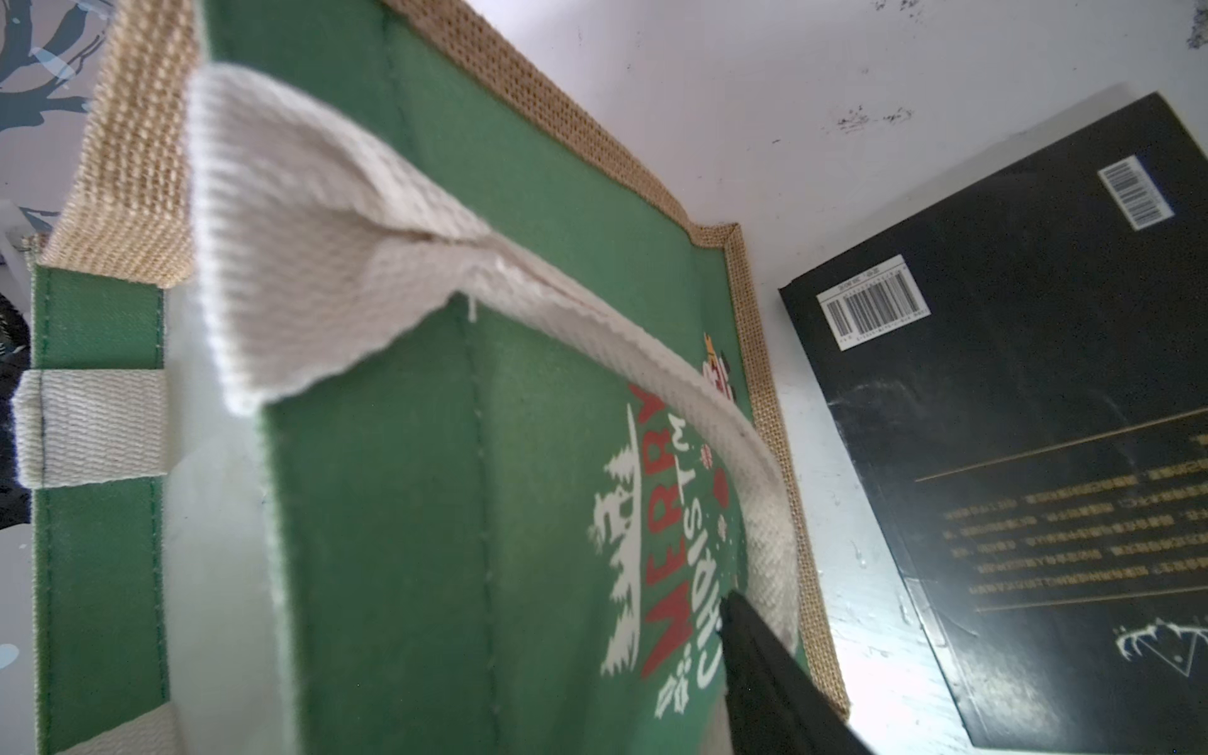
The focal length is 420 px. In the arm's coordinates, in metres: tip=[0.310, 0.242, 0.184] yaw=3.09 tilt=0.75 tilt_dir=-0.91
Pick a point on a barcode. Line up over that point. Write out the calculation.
Barcode: pixel (870, 305)
Where the gripper would land: (756, 495)
Gap right in the image ≈ 0.055 m
Gap up in the image ≈ 0.091 m
Image right, in the arm's axes = (cos(yaw), sin(yaw)) = (cos(3.09), sin(3.09)) = (-0.999, 0.052)
Image up, in the arm's axes = (-sin(yaw), cos(yaw)) = (-0.052, -0.999)
Move = gap right × image right + gap up × image up = 0.055 × (-0.999, 0.052) + 0.091 × (-0.052, -0.999) = (-0.060, -0.088) m
New position = tip + move = (0.310, 0.242) + (-0.060, -0.088) = (0.250, 0.154) m
Distance to move = √((-0.060)² + (-0.088)²) = 0.107 m
Lined up to begin with (within 0.02 m)? 0.107 ≥ 0.02, so no
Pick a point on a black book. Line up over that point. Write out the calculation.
Black book: pixel (1004, 334)
Where the gripper would land: (756, 495)
Gap right in the image ≈ 0.102 m
Gap up in the image ≈ 0.074 m
Image right, in the arm's axes = (cos(yaw), sin(yaw)) = (cos(3.09), sin(3.09)) = (-0.999, 0.052)
Image up, in the arm's axes = (-sin(yaw), cos(yaw)) = (-0.052, -0.999)
Move = gap right × image right + gap up × image up = 0.102 × (-0.999, 0.052) + 0.074 × (-0.052, -0.999) = (-0.106, -0.069) m
New position = tip + move = (0.310, 0.242) + (-0.106, -0.069) = (0.204, 0.173) m
Distance to move = √((-0.106)² + (-0.069)²) = 0.126 m
Lined up to begin with (within 0.02 m)? 0.126 ≥ 0.02, so no
